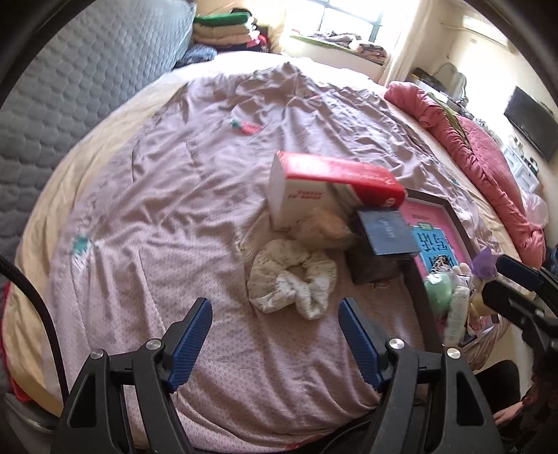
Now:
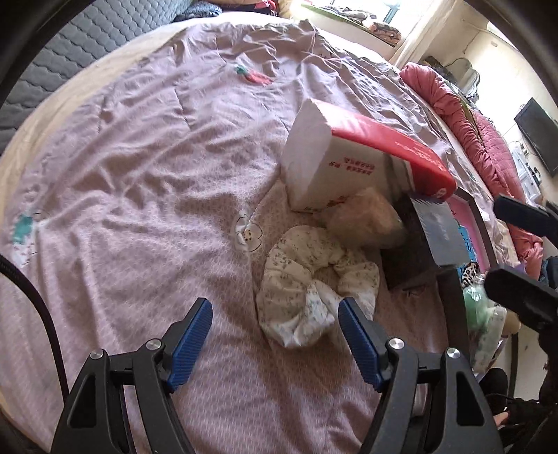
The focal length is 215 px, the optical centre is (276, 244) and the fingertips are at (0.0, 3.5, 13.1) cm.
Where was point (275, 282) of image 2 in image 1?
[257, 272]
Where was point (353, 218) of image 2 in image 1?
[309, 230]
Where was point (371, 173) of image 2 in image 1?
[321, 198]
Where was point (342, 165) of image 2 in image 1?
[297, 196]
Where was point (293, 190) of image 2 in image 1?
[273, 216]
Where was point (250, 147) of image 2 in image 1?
[244, 190]
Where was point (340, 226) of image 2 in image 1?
[303, 237]
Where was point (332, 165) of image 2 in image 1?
[290, 197]
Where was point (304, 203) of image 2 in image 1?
[280, 225]
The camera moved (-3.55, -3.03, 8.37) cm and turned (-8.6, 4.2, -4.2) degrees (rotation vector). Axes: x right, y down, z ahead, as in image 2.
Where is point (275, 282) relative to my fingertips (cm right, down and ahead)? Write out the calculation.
Match in image 1: (257, 272)
Lens distortion: small
Without the rotation = (257, 272) rotated by (8.6, -4.2, 4.2) degrees = (240, 238)
Shift in y = 238 − 282 = -44 px
Pixels from centre = 238 − 244 = -6 px
Depth = (focal length × move down − pixels from centre × move ahead) / shift = (215 × (-3.03) − (-6) × 8.37) / (-44) = (-651.45 − (-50.22)) / (-44) = -601.23 / (-44) = 13.7 cm
Right of the camera = (x − centre x) × depth / focal length = (275 − 276) × 13.7 / 215 = -0.1 cm
Down from the camera = (y − centre y) × depth / focal length = (282 − 244) × 13.7 / 215 = 2.4 cm
Offset = (right, down, depth) − fingertips = (-0.1, 2.4, 13.7) − (0.0, 3.5, 13.1) = (-0.1, -1.1, 0.6) cm
Between the fingers? maybe
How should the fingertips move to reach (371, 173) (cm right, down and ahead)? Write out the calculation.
Match in image 1: (321, 198)
Lens distortion: too large to triangulate
Estimated depth ≈ 14.8 cm
Right of the camera ≈ 7.3 cm
Down from the camera ≈ -5.4 cm
Offset = (right, down, depth) − fingertips = (7.3, -5.4, 14.8) − (0.0, 3.5, 13.1) = (7.3, -8.9, 1.7) cm
Between the fingers? no
